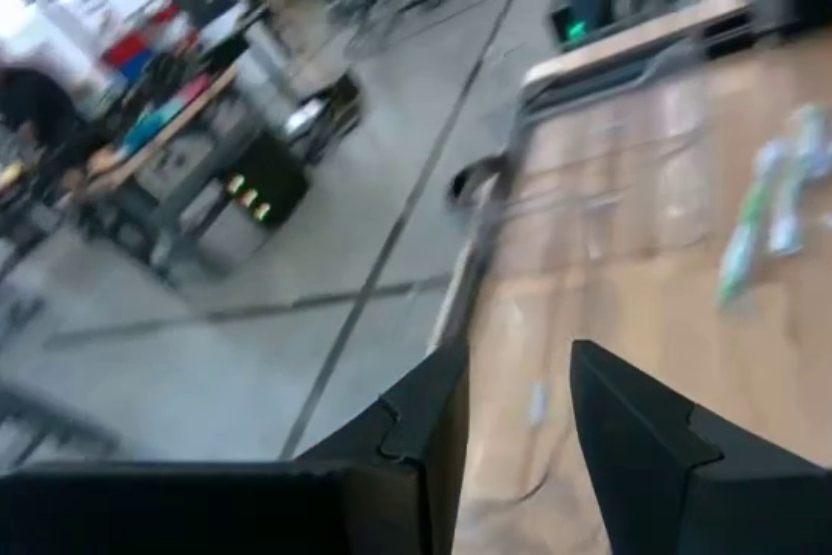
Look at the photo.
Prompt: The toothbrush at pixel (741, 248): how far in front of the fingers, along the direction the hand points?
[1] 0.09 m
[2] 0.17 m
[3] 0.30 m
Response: [3] 0.30 m

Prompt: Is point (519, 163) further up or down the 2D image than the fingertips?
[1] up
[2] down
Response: [1] up

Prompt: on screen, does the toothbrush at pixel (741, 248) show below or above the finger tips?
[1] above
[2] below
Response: [1] above

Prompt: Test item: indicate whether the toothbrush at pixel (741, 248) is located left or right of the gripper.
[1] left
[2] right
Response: [2] right

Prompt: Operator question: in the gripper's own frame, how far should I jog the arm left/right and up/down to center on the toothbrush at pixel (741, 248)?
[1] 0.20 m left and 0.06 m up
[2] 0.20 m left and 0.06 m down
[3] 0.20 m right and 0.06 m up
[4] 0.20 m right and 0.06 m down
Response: [4] 0.20 m right and 0.06 m down

